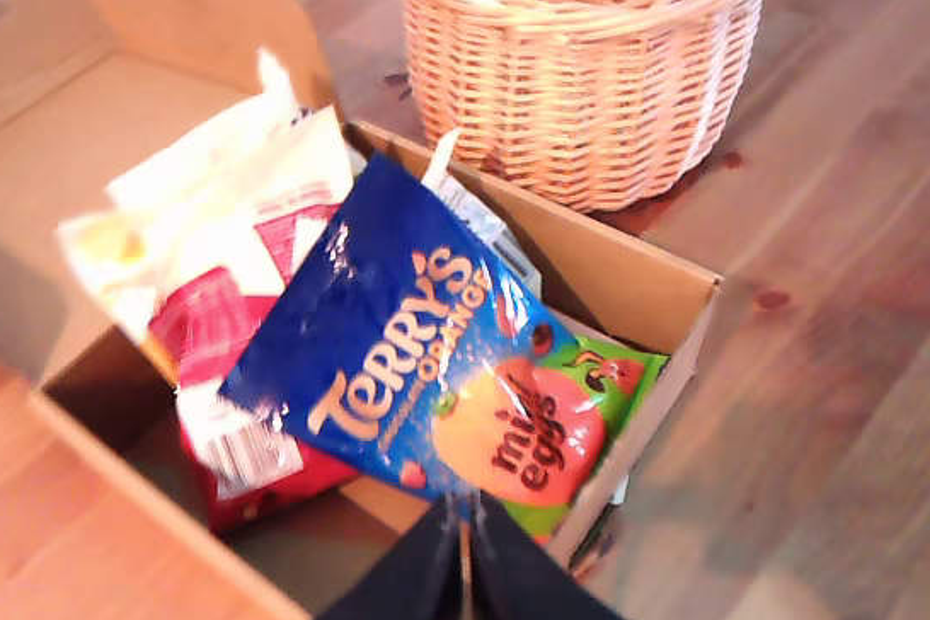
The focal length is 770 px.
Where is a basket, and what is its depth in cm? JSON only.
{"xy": [586, 53], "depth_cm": 34.1}
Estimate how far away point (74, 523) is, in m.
0.34
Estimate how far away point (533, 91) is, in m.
0.36
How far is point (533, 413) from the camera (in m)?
0.30
